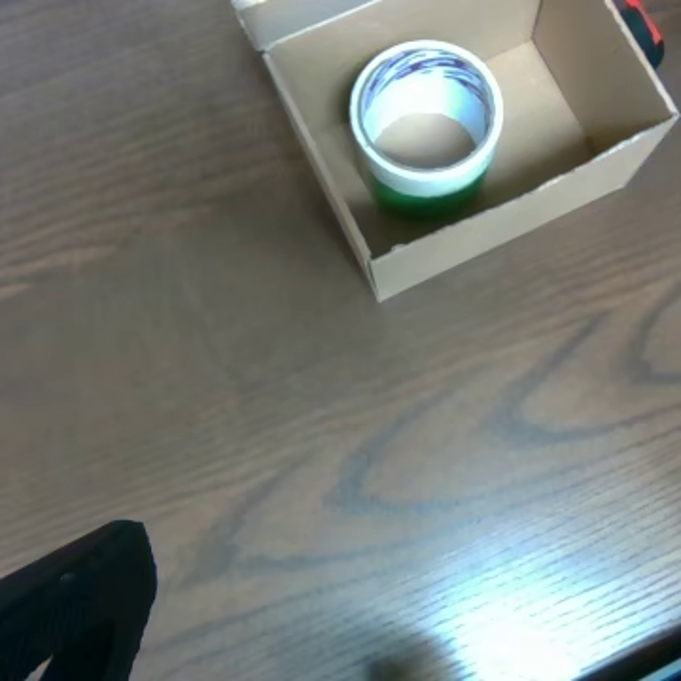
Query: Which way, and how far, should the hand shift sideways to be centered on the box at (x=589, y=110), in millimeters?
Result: Right by 107 millimeters
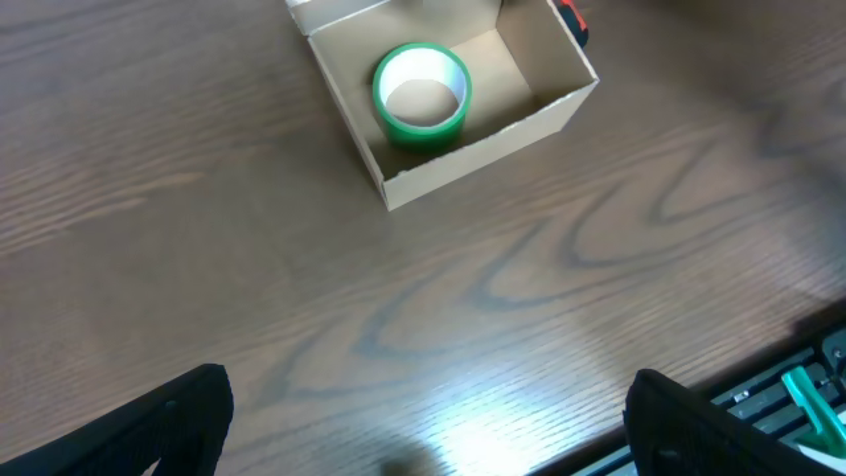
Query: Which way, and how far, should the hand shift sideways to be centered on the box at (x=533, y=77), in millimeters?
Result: Right by 106 millimeters
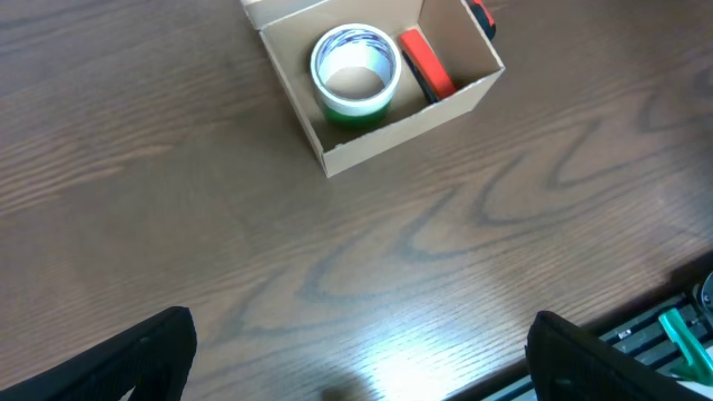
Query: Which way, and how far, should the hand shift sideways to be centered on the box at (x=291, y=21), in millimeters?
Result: Left by 65 millimeters
